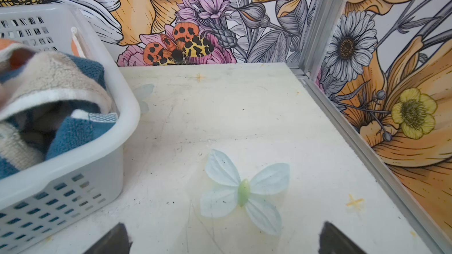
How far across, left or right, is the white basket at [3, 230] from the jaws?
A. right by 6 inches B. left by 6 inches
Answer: B
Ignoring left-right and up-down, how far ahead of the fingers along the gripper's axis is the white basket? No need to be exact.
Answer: 1 inch
